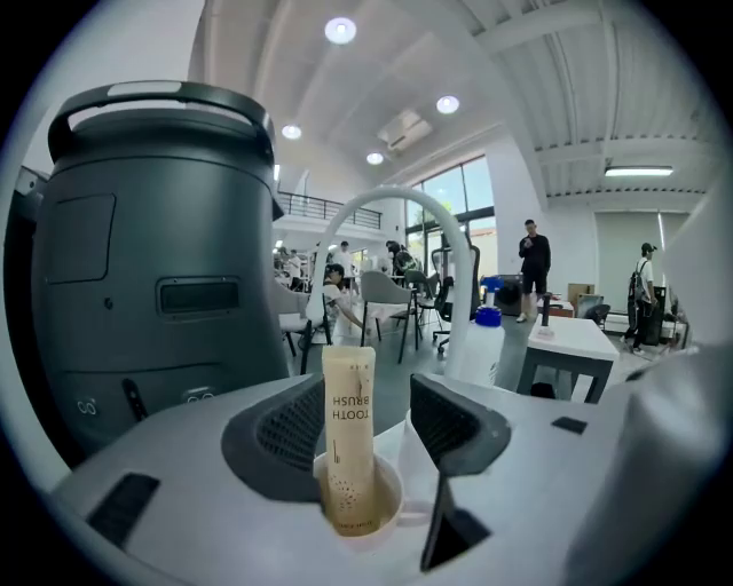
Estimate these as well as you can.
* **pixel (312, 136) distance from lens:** 416.7 centimetres
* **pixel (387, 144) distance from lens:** 451.4 centimetres
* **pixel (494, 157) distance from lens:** 318.7 centimetres
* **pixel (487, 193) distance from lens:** 391.1 centimetres
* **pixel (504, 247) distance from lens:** 350.0 centimetres
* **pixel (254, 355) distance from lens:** 25.7 centimetres
